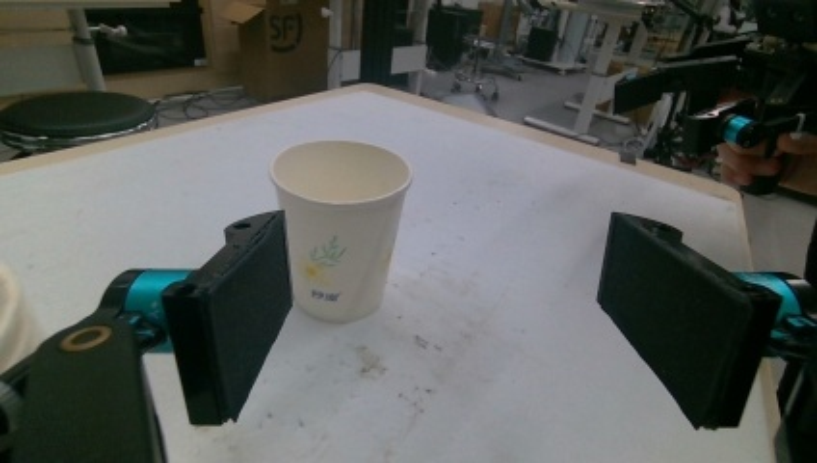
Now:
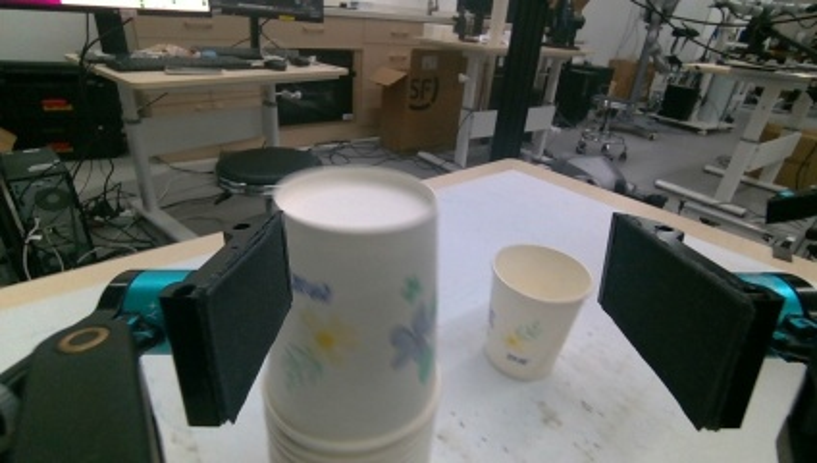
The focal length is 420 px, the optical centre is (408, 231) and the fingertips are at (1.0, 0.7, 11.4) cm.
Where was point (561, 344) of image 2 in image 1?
[385, 266]
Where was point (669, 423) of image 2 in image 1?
[518, 343]
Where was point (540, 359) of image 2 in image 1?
[355, 291]
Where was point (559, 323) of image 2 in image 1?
[369, 234]
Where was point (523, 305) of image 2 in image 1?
[313, 217]
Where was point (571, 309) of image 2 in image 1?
[383, 213]
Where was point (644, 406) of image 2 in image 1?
[491, 328]
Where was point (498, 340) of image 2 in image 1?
[297, 274]
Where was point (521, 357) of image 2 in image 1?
[328, 292]
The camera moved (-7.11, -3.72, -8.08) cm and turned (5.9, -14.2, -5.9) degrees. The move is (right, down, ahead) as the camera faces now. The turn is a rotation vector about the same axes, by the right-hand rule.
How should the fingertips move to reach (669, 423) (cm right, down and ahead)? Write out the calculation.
In image 1: (518, 343)
Lens distortion: small, but the point shifts too little to triangulate reliably
Depth ~ 28.3 cm
Right of the camera ~ 17.8 cm
Down from the camera ~ 13.1 cm
From the fingertips = (right, down, depth) - fingertips = (17.8, 13.1, 28.3) - (1.0, 0.7, 11.4) = (16.8, 12.4, 16.9) cm
Is that point where the fingertips would close? no
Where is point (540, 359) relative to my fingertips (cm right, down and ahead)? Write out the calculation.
In image 1: (355, 291)
Lens distortion: small
With the camera's turn undone = (355, 291) rotated by (-5.9, 14.2, 5.9) degrees = (451, 335)
Shift in x = 451 - 540 = -89 px
Pixels from centre = 451 - 408 = 43 px
Depth = (focal length * move right - pixels from centre * move ahead) / shift = (420 * (-7.11) - 43 * (-8.08)) / (-89) = (-2986.2 - (-347.44)) / (-89) = -2638.76 / (-89) = 29.6 cm
Right of the camera = (x - centre x) * depth / focal length = (540 - 408) * 29.6 / 420 = 9.3 cm
Down from the camera = (y - centre y) * depth / focal length = (359 - 231) * 29.6 / 420 = 9.0 cm
From the fingertips = (right, down, depth) - fingertips = (9.3, 9.0, 29.6) - (1.0, 0.7, 11.4) = (8.3, 8.3, 18.2) cm
Is that point where the fingertips would close? no
